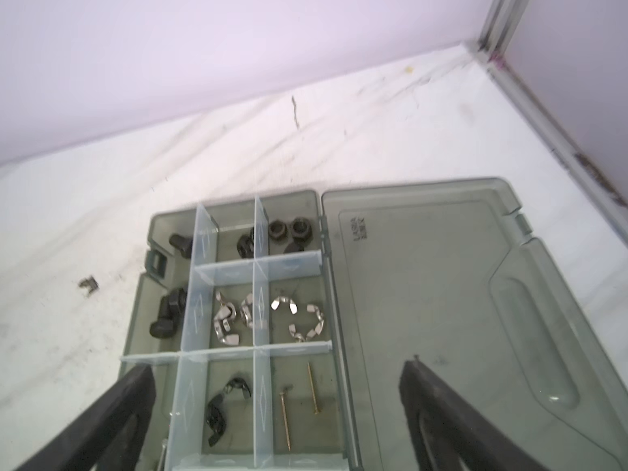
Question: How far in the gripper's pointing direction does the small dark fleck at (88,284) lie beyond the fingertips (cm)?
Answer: Roughly 22.6 cm.

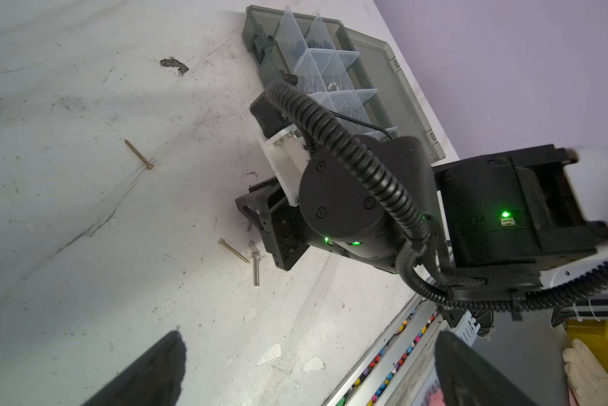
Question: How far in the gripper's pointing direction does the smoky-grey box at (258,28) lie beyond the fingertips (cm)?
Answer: Roughly 36.4 cm.

